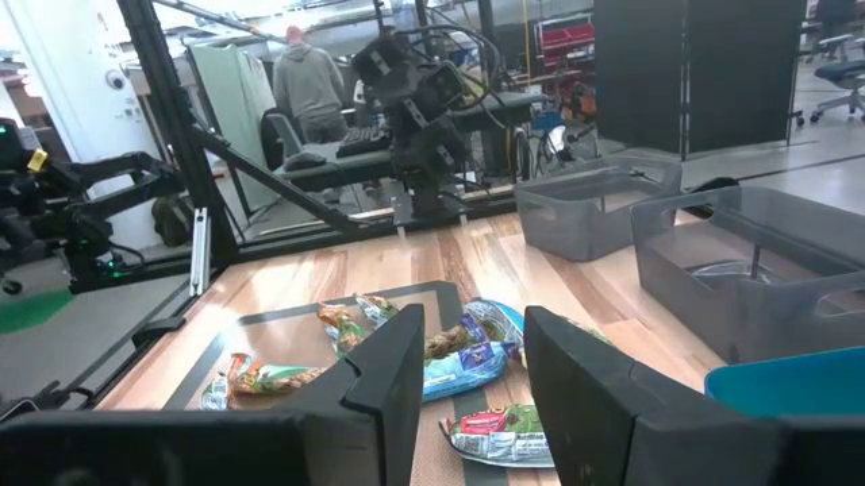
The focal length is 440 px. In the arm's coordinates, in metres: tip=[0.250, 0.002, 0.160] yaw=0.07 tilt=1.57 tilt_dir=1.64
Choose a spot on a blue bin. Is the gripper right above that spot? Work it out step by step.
Blue bin: pixel (803, 385)
Going straight down, the gripper lands: below the picture
Offset right in the picture ≈ 0.175 m
Offset up in the picture ≈ 0.101 m
Picture right, in the arm's axes = (cos(yaw), sin(yaw)) = (cos(0.07), sin(0.07)) = (0.998, 0.070)
Picture up, in the arm's axes = (-sin(yaw), cos(yaw)) = (-0.070, 0.998)
Move = offset right × picture right + offset up × picture up = 0.175 × (0.998, 0.070) + 0.101 × (-0.070, 0.998) = (0.168, 0.113) m
Target = tip + move = (0.250, 0.002) + (0.168, 0.113) = (0.418, 0.115) m
Length of the move = √(0.168² + 0.113²) = 0.202 m
Lined up (within 0.02 m)? 0.202 ≥ 0.02, so no
